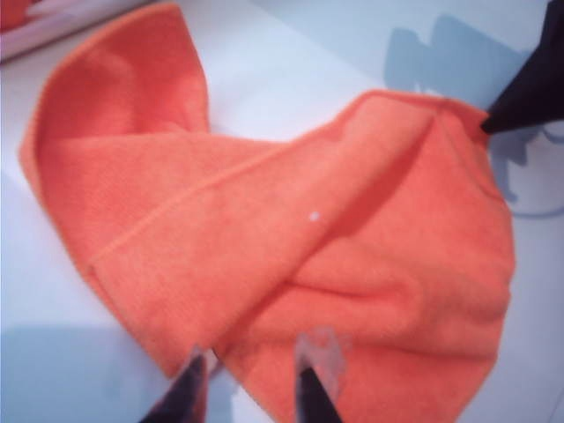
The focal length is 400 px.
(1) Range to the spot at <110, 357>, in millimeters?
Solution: 174
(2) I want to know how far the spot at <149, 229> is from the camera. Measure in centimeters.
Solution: 17.6
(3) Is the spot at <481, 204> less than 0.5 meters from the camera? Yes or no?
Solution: yes
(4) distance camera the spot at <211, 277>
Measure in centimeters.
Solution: 17.1
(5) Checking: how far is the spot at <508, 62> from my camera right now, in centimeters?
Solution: 35.7
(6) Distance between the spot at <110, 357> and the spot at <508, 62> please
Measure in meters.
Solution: 0.383
